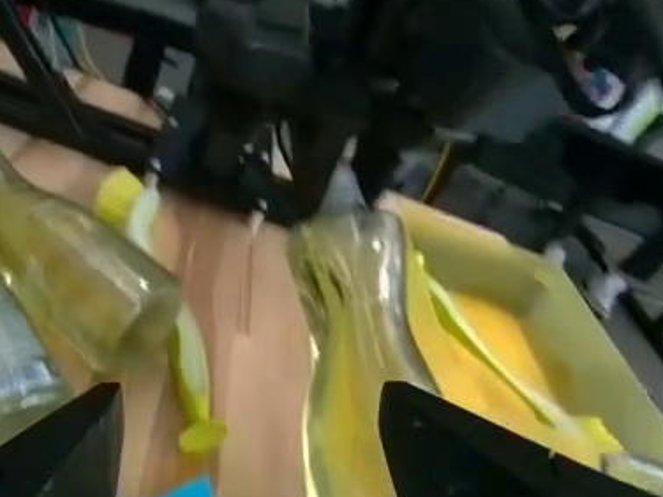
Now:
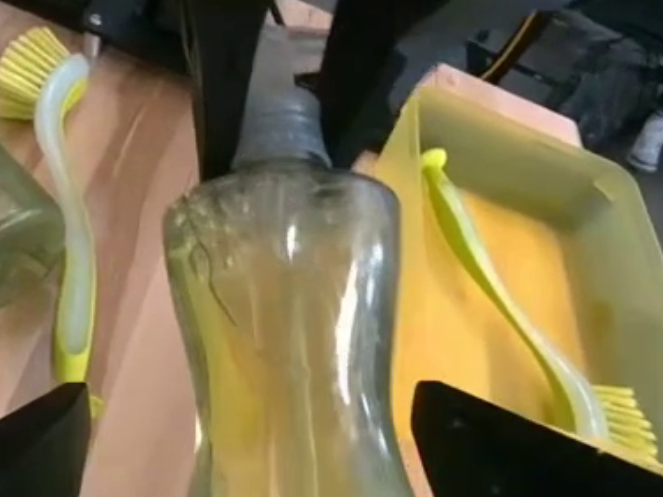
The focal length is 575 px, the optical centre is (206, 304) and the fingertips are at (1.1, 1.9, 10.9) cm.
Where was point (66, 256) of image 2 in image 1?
[177, 326]
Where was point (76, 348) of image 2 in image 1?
[201, 389]
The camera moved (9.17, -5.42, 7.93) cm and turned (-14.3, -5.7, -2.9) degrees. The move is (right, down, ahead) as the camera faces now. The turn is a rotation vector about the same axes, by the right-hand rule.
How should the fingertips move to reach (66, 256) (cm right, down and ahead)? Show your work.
Same point in image 1: (177, 326)
Lens distortion: small
Corrected for the turn = (177, 326) rotated by (14.3, 5.7, 2.9) degrees = (237, 181)
Parallax in x = 237 - 66 = 171 px
Pixels from centre = 237 - 206 = 31 px
Depth = (focal length · move right - pixels from centre · move ahead) / parallax = (575 · 9.17 - 31 · 7.93) / 171 = (5272.75 - 245.83) / 171 = 5026.92 / 171 = 29.4 cm
Right of the camera = (x - centre x) · depth / focal length = (66 - 206) · 29.4 / 575 = -7.2 cm
Down from the camera = (y - centre y) · depth / focal length = (256 - 304) · 29.4 / 575 = -2.5 cm
Offset = (right, down, depth) - fingertips = (-7.2, -2.5, 29.4) - (1.1, 1.9, 10.9) = (-8.3, -4.4, 18.5) cm
Between the fingers? no
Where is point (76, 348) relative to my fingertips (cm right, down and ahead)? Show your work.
Same point in image 1: (201, 389)
Lens distortion: small
Corrected for the turn = (201, 389) rotated by (14.3, 5.7, 2.9) degrees = (258, 246)
Parallax in x = 258 - 76 = 182 px
Pixels from centre = 258 - 206 = 52 px
Depth = (focal length · move right - pixels from centre · move ahead) / parallax = (575 · 9.17 - 52 · 7.93) / 182 = (5272.75 - 412.36) / 182 = 4860.39 / 182 = 26.7 cm
Right of the camera = (x - centre x) · depth / focal length = (76 - 206) · 26.7 / 575 = -6.0 cm
Down from the camera = (y - centre y) · depth / focal length = (348 - 304) · 26.7 / 575 = 2.0 cm
Offset = (right, down, depth) - fingertips = (-6.0, 2.0, 26.7) - (1.1, 1.9, 10.9) = (-7.1, 0.1, 15.8) cm
Between the fingers? no
